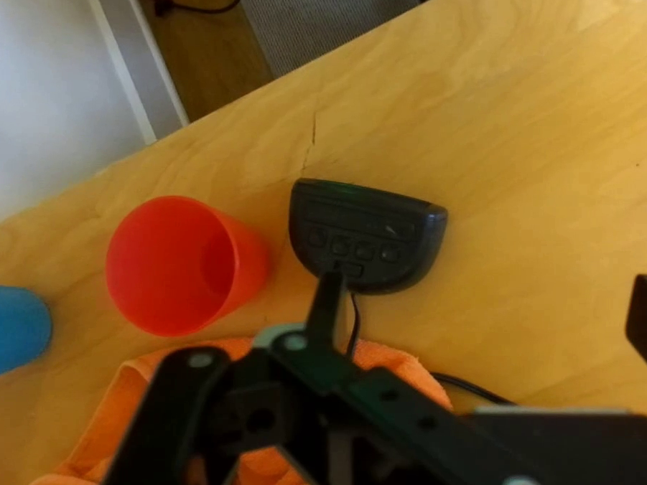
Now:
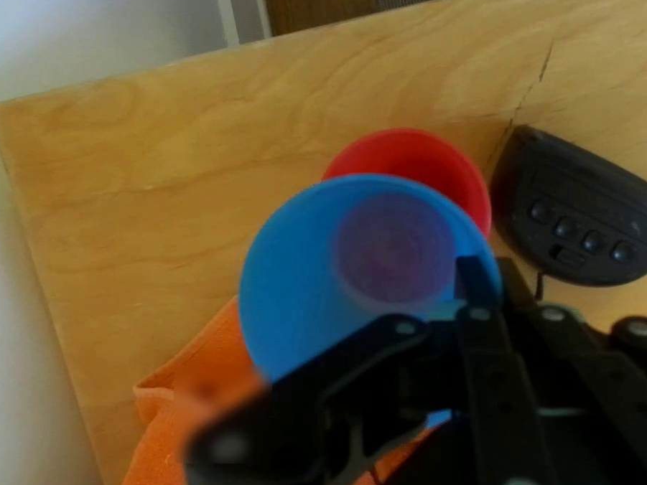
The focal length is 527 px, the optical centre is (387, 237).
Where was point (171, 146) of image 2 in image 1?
[45, 268]
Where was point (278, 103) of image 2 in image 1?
[122, 212]
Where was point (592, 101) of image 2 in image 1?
[356, 149]
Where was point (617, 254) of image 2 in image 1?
[384, 255]
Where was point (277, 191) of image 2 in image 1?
hidden
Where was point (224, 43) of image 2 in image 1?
hidden
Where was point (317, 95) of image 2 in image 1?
[150, 199]
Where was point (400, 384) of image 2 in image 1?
on the gripper
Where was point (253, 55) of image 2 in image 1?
[97, 182]
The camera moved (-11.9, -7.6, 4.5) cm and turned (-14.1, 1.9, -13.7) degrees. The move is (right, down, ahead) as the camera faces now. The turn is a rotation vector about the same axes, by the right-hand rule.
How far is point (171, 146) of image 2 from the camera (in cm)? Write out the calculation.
In image 1: (45, 268)
Lens distortion: small
Without the rotation = (45, 268) rotated by (14.1, -1.9, 13.7) degrees = (25, 47)
Disparity in x = 25 − 171 = -146 px
Pixels from centre = 25 − 387 = -362 px
Depth = (focal length × move right − pixels from centre × move ahead) / disparity = (527 × (-11.9) − (-362) × 4.5) / (-146) = (-6271.3 − (-1629)) / (-146) = -4642.3 / (-146) = 31.8 cm
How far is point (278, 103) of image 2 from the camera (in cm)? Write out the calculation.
In image 1: (122, 212)
Lens distortion: small
Without the rotation = (122, 212) rotated by (14.1, -1.9, 13.7) degrees = (114, 6)
Disparity in x = 114 − 278 = -164 px
Pixels from centre = 114 − 387 = -273 px
Depth = (focal length × move right − pixels from centre × move ahead) / disparity = (527 × (-11.9) − (-273) × 4.5) / (-164) = (-6271.3 − (-1228.5)) / (-164) = -5042.8 / (-164) = 30.7 cm
